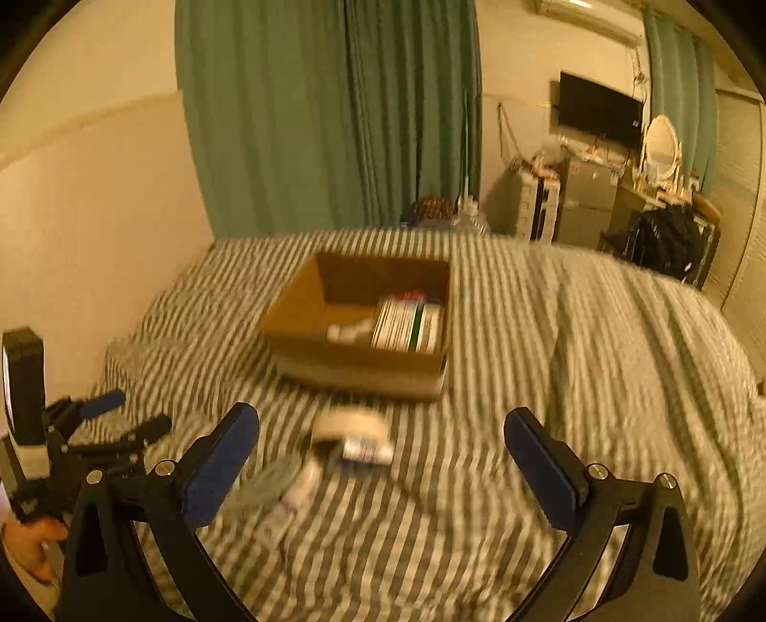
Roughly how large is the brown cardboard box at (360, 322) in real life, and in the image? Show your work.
Actual size: about 22.3 cm
Edges: (266, 313), (448, 331)
Apparent size = sqrt((448 - 266)^2 + (331 - 313)^2) = 183 px
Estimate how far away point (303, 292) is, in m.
0.43
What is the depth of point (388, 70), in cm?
156.2
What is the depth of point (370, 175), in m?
2.09
